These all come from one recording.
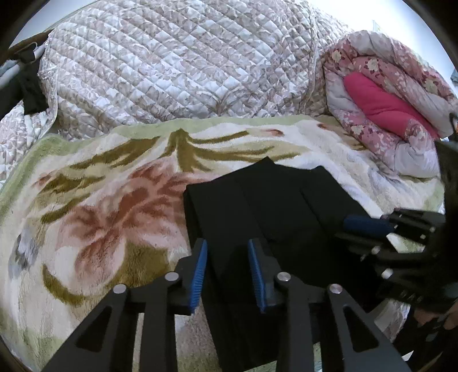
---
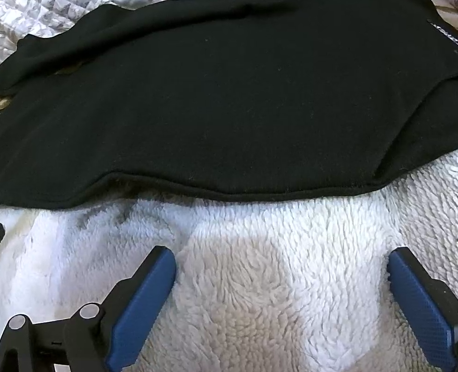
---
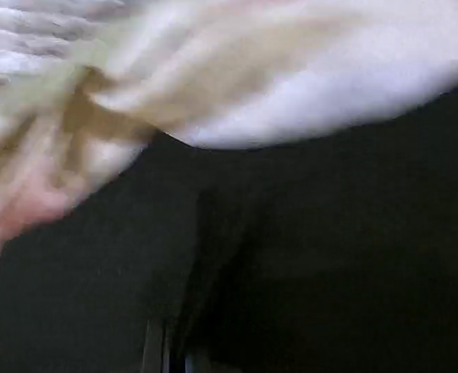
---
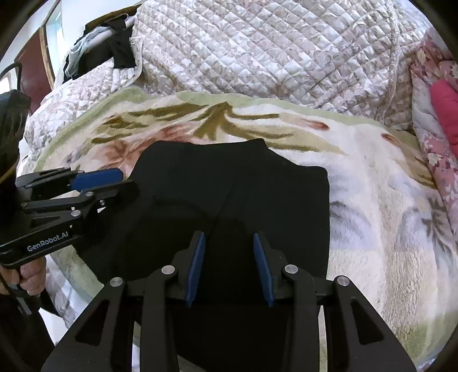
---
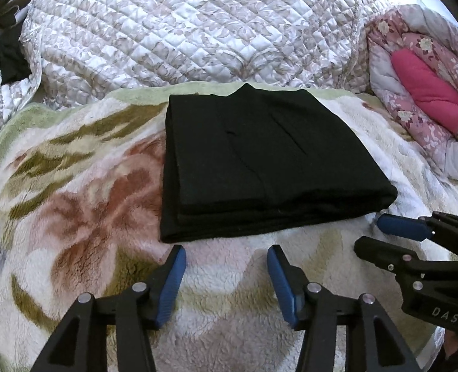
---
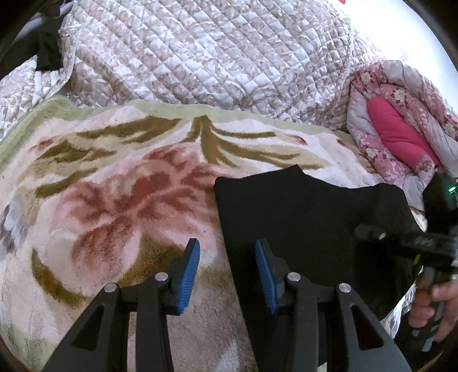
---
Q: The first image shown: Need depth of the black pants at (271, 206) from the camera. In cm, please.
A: 16.7
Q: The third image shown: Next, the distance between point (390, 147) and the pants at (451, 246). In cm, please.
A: 4.4
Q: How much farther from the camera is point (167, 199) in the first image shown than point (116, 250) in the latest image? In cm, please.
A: 7.6
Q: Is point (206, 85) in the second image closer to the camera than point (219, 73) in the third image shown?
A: yes
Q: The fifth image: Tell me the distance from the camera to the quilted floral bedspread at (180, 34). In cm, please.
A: 28.9
